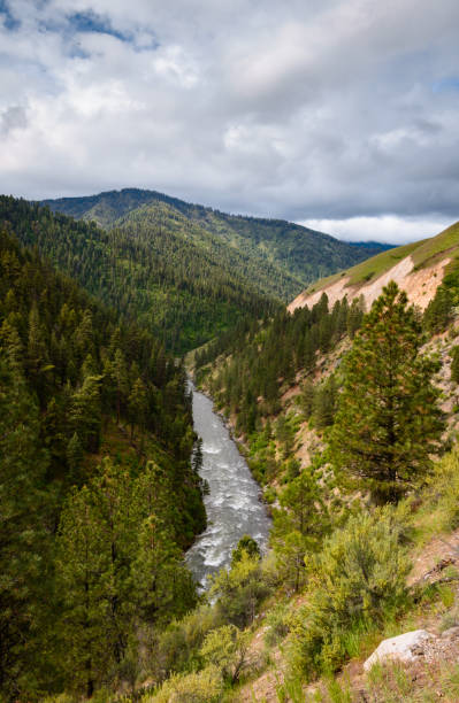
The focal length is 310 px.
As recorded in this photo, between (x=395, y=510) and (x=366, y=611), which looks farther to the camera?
(x=395, y=510)

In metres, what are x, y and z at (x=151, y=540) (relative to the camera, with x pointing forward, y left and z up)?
(19.66, 4.90, -11.87)

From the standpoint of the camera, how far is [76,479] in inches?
1410

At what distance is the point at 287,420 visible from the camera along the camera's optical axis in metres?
65.9

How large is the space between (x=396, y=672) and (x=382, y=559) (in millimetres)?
3420

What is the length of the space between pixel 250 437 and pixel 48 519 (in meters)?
58.4

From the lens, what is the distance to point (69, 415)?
4003 cm

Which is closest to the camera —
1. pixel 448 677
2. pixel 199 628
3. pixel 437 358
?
pixel 448 677

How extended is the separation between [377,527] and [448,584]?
7.62 feet

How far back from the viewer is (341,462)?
1852 cm

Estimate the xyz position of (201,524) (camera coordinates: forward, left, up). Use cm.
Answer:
(4372, 385, -2414)

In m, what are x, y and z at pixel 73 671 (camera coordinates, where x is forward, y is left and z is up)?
(15.77, 7.87, -16.12)

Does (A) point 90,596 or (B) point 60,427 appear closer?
(A) point 90,596

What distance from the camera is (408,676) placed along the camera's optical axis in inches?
208

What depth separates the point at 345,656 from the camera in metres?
7.29

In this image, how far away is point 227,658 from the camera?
11102 millimetres

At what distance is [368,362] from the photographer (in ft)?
59.3

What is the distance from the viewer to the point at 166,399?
2874 inches

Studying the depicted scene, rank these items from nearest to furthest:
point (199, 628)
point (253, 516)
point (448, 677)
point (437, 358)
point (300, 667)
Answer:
point (448, 677) < point (300, 667) < point (199, 628) < point (437, 358) < point (253, 516)

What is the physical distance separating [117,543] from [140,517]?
2528 millimetres

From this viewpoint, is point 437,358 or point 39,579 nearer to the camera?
point 39,579

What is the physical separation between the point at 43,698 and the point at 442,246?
8776cm

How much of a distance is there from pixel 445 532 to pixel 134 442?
5159 centimetres
